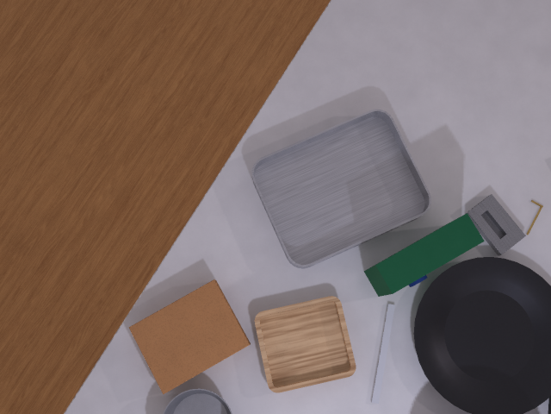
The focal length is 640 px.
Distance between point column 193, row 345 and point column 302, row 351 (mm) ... 182 millimetres
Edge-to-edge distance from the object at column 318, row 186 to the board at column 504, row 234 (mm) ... 68 millimetres
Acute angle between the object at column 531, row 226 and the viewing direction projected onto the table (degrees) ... 29 deg
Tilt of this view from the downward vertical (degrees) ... 10 deg
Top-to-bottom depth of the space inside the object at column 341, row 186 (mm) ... 33 millimetres
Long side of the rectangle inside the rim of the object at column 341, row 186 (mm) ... 259 millimetres
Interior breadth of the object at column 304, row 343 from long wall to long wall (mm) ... 117 millimetres
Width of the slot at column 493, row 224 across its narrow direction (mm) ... 15 millimetres
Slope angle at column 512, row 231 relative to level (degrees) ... 0 deg
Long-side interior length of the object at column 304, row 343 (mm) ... 131 millimetres
